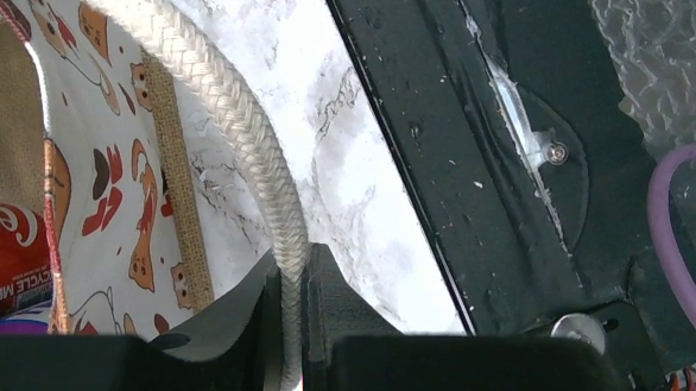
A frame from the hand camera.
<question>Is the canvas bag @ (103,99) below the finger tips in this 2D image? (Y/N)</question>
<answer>N</answer>
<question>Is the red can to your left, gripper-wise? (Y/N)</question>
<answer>Y</answer>
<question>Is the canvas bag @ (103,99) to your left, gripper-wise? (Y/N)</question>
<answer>Y</answer>
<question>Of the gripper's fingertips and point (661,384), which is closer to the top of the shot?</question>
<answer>the gripper's fingertips</answer>
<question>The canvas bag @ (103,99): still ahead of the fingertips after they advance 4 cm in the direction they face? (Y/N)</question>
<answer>Y</answer>
